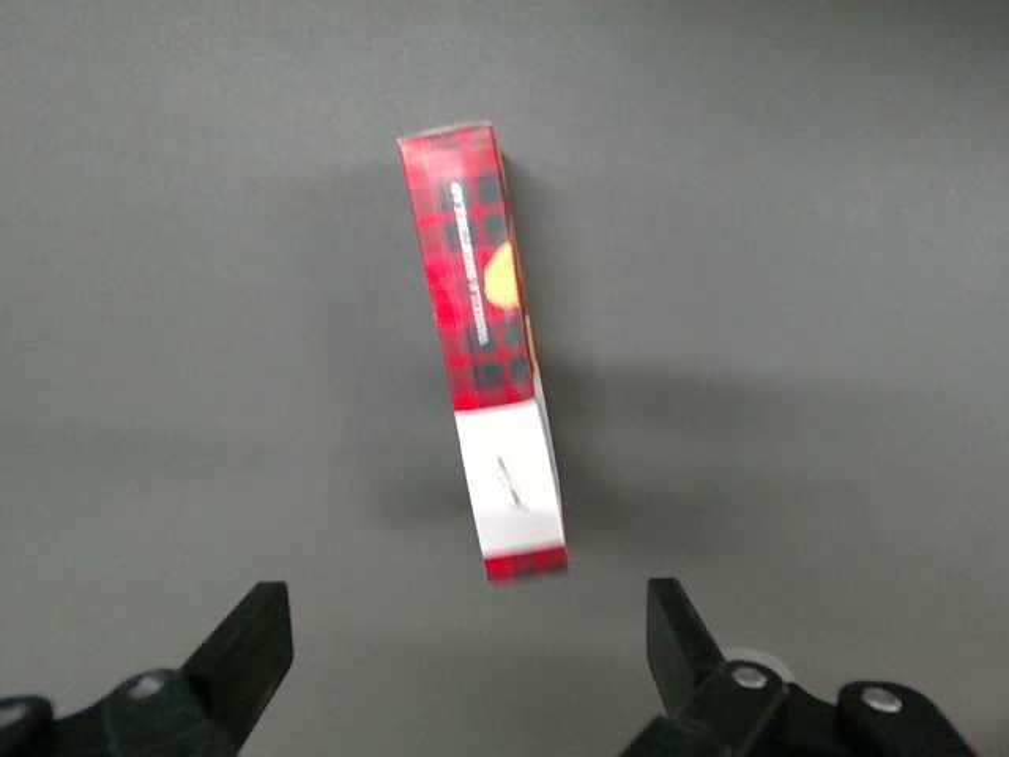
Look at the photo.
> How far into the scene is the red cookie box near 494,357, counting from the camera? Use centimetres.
28 centimetres or so.
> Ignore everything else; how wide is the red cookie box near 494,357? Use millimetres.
That'd be about 41 millimetres.
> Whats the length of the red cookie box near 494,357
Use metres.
My estimate is 0.21 metres.
